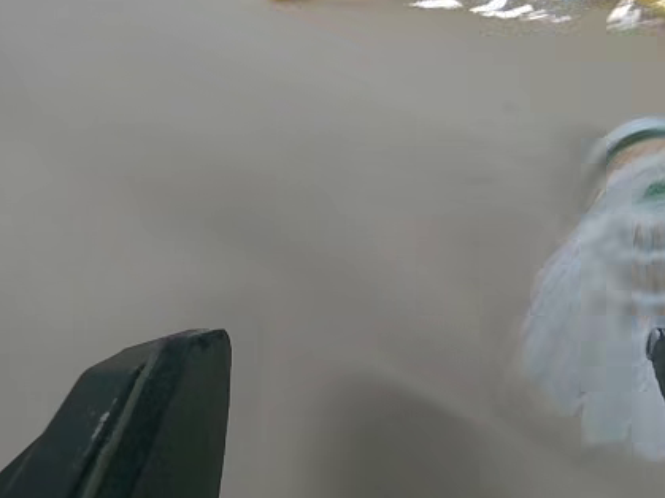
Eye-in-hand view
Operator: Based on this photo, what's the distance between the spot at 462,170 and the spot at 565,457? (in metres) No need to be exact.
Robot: 0.08 metres.
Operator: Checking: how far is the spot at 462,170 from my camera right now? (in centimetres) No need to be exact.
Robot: 16 centimetres.
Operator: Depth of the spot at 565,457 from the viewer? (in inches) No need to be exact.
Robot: 4 inches.
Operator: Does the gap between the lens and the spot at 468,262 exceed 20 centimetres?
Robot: No.
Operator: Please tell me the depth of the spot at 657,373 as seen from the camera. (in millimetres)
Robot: 93 millimetres.
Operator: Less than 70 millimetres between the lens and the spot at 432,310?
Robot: No.
